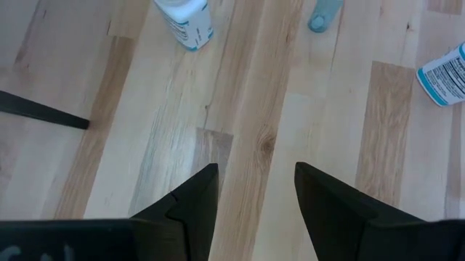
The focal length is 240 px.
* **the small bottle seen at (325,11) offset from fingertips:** Right: 7.8 centimeters, up: 9.0 centimeters, forward: 16.2 centimeters
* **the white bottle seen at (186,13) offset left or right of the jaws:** Left: 5.3 centimeters
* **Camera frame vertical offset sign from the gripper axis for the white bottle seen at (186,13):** Up
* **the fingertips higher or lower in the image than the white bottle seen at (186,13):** Lower
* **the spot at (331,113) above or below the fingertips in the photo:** Above
